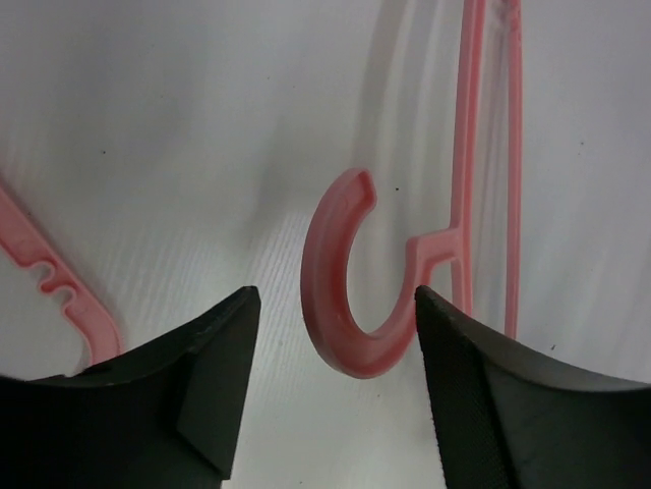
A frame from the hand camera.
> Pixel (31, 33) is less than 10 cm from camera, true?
no
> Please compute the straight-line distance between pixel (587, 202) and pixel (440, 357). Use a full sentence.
The real-world distance between pixel (587, 202) and pixel (440, 357) is approximately 33.6 cm.
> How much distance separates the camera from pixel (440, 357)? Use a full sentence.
The photo places pixel (440, 357) at a depth of 11.2 cm.
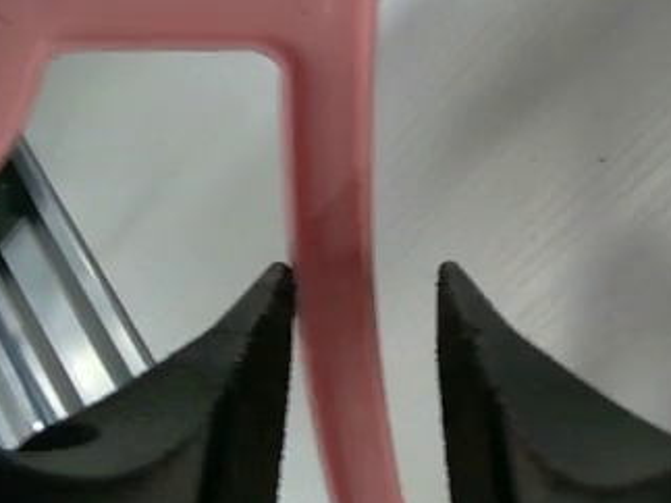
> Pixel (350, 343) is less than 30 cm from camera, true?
yes
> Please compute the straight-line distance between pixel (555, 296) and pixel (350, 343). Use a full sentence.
The real-world distance between pixel (555, 296) and pixel (350, 343) is approximately 12.1 cm.
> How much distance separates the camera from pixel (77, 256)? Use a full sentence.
The photo places pixel (77, 256) at a depth of 35.2 cm.
